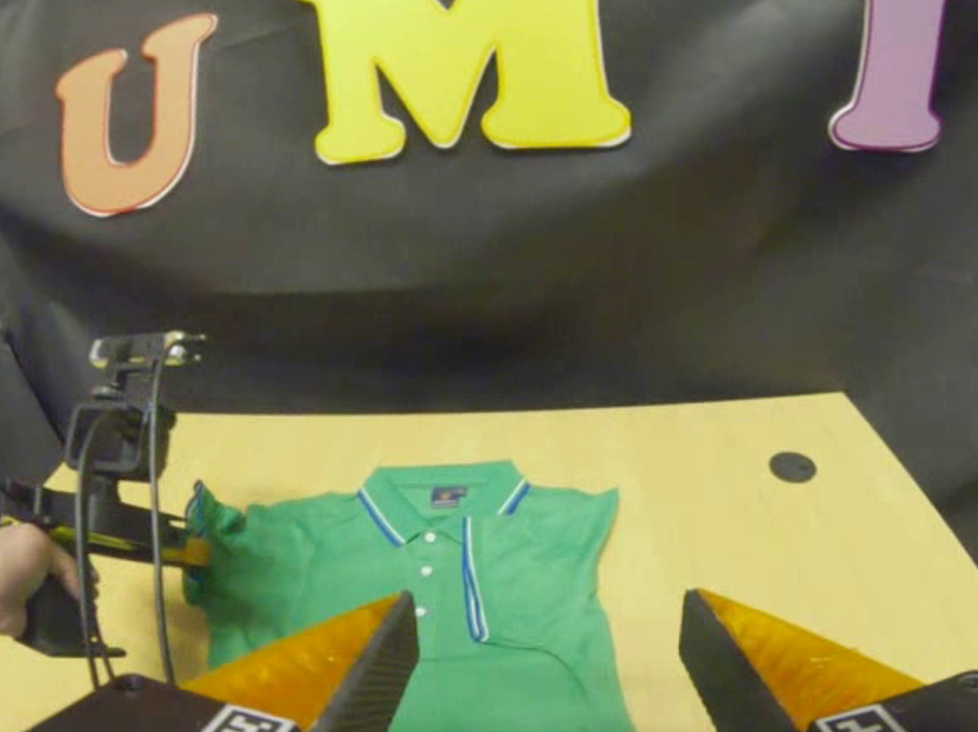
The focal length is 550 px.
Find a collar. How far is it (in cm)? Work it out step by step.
Location: (494, 482)
Opposite edges: (364, 507), (522, 498)
Apparent size = sqrt((522 - 364)^2 + (507 - 498)^2) = 158 px
Real size ≈ 15.1 cm
Depth = focal length * real size / apparent size = 550 * 15.1 / 158 = 52.6 cm
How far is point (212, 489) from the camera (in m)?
0.54
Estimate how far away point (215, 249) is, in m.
0.59
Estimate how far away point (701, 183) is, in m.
0.53
